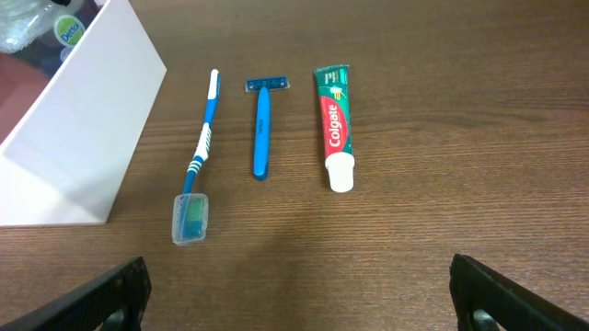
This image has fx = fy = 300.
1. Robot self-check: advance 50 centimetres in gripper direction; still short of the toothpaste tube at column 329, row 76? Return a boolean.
false
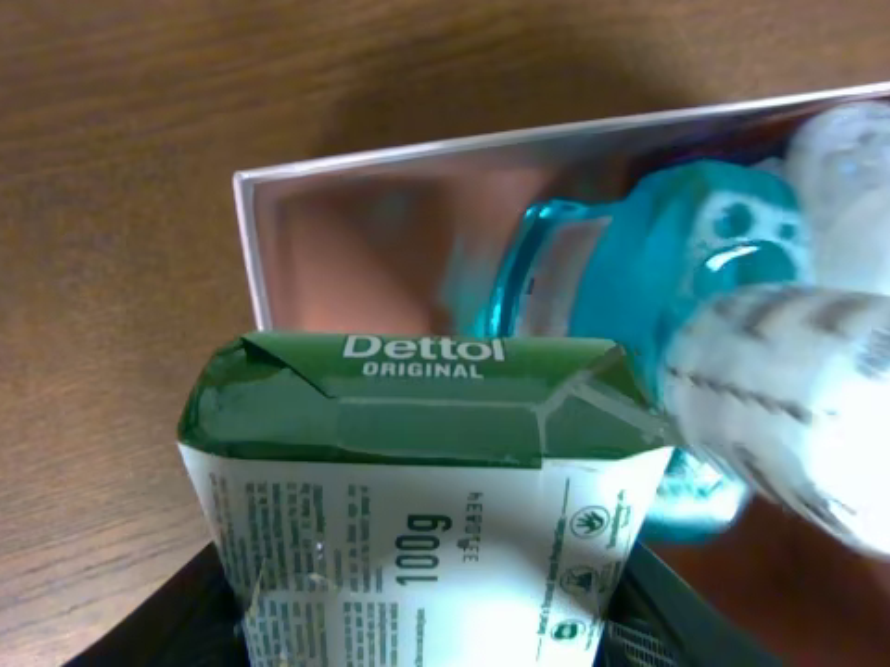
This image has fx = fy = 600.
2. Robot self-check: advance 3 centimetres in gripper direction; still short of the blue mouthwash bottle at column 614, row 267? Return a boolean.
true
